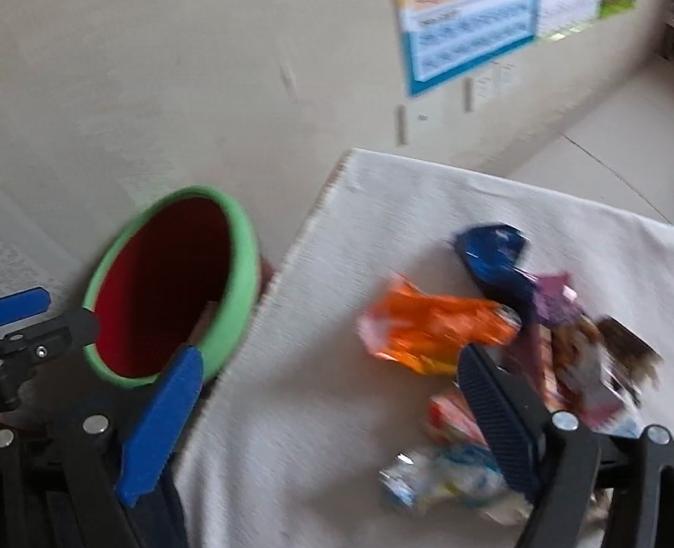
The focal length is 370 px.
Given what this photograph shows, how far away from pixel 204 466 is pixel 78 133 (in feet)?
1.232

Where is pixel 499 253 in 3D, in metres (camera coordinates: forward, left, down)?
(0.301, -0.144, -0.017)

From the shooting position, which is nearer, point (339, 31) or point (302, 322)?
point (302, 322)

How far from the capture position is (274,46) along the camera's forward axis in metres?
0.382

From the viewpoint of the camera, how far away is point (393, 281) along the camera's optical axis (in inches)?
13.31

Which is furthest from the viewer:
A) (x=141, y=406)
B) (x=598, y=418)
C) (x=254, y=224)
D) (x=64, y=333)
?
(x=254, y=224)

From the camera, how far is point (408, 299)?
0.295m

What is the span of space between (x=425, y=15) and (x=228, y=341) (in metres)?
0.527

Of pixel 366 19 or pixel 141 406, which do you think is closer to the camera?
pixel 141 406

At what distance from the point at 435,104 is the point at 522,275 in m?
0.465

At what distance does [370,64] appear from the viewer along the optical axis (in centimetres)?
47.4

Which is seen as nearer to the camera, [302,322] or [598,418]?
[598,418]

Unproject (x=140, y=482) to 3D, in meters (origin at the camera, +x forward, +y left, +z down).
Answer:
(0.066, 0.045, 0.049)

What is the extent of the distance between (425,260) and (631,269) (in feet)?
0.742

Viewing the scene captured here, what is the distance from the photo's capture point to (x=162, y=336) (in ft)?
1.609

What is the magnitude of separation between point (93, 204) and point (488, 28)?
0.715 metres

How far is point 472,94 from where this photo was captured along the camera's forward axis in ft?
2.091

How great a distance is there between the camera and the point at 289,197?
580 mm

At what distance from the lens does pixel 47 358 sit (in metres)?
0.123

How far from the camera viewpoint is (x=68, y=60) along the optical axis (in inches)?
10.00

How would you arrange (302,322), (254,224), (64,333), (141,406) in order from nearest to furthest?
(141,406) → (64,333) → (302,322) → (254,224)

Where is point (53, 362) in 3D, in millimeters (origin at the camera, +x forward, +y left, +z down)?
(516, 522, 176)

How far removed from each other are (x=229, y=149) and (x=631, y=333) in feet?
1.659
